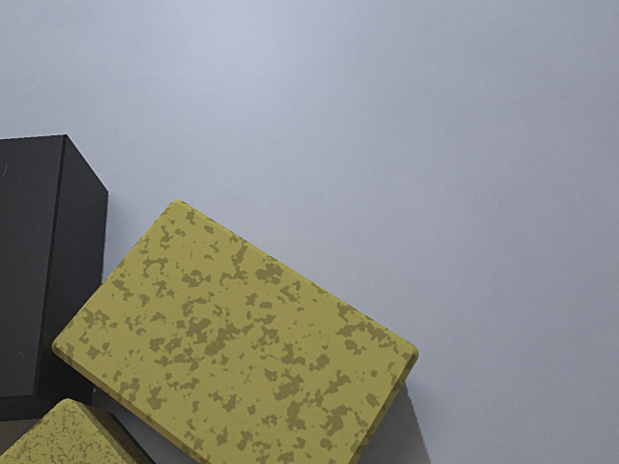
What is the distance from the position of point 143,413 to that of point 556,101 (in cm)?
21.0

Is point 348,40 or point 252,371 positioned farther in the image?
point 348,40

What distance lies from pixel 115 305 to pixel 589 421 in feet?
0.538

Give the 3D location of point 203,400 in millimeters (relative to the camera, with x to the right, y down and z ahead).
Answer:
(-31, 49, 166)

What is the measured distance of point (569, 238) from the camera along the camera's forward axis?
0.226 metres

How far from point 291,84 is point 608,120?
13.9cm

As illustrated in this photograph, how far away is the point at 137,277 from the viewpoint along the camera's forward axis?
0.181 meters

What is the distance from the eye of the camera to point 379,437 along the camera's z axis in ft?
0.648

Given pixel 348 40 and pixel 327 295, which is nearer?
pixel 327 295

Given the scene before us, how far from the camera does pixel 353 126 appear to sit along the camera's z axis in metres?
0.249

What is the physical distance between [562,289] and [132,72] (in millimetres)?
206

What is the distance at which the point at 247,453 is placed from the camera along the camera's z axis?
0.524ft

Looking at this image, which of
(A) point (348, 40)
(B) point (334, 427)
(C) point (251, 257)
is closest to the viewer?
(B) point (334, 427)

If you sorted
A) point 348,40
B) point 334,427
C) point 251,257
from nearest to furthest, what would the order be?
point 334,427
point 251,257
point 348,40

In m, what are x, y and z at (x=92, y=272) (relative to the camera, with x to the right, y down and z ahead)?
(-0.081, 0.015, 0.213)

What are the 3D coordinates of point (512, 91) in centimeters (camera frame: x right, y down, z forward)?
(9.0, -6.3, 25.5)

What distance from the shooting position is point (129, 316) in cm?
17.6

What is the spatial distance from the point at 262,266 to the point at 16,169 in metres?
0.090

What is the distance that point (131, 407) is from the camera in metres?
0.166

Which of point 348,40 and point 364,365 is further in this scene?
point 348,40

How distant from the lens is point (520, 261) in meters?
0.223

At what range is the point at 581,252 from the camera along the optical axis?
0.224m

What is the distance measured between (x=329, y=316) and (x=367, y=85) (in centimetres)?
12.5
